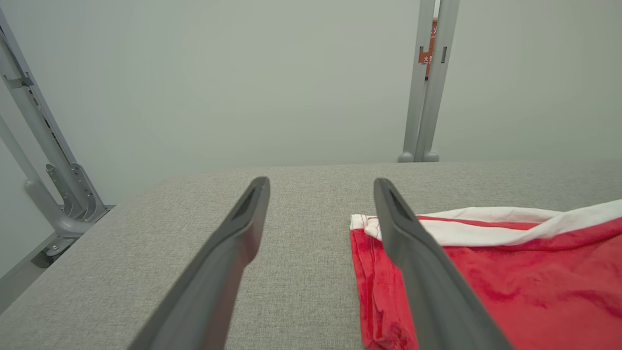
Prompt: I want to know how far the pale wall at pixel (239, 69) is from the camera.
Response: 61.5 centimeters

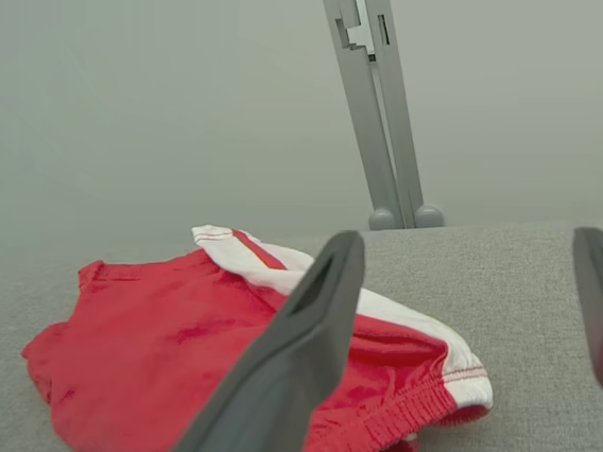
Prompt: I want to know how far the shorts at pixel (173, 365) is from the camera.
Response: 26.8 centimeters

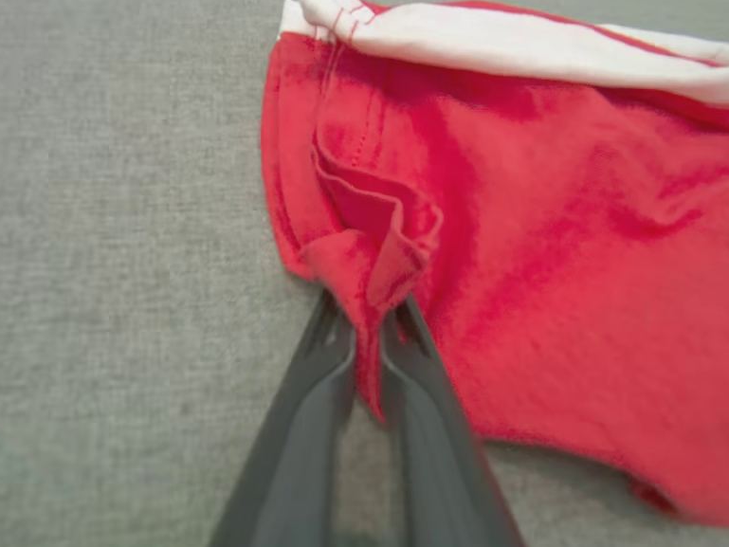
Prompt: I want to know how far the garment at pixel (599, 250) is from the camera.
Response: 11.0 centimeters

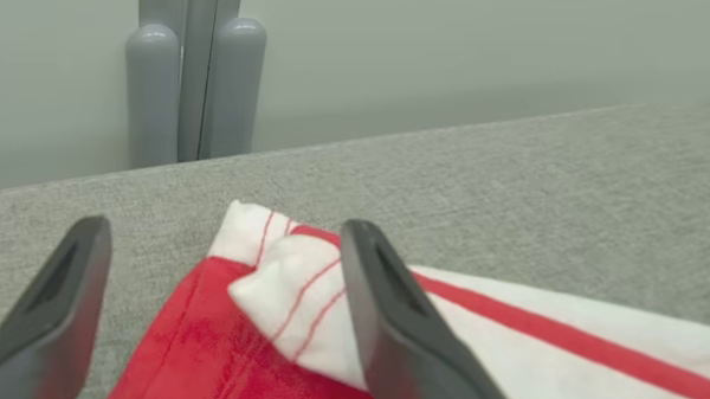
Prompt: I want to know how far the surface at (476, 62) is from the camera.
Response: 56.8 centimeters

